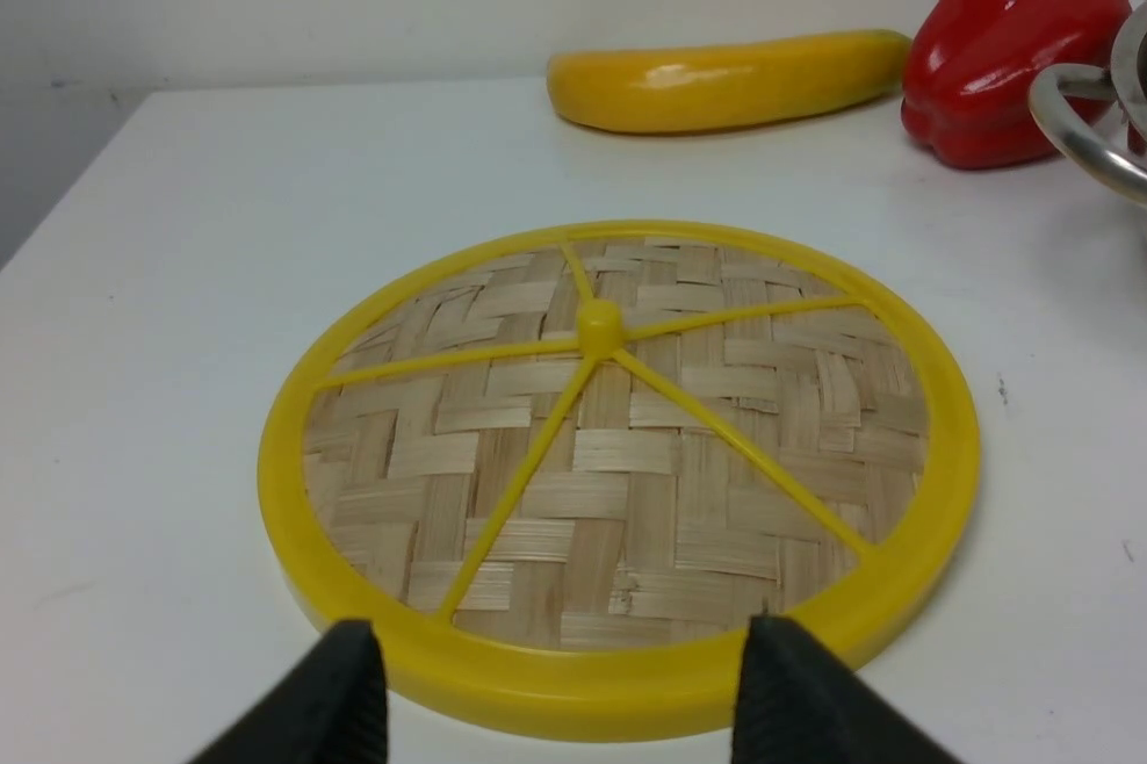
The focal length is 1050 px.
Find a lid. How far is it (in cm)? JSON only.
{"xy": [619, 442], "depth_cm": 29.7}
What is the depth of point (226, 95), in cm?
53.5
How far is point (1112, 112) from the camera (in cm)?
36.8
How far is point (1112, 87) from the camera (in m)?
0.352
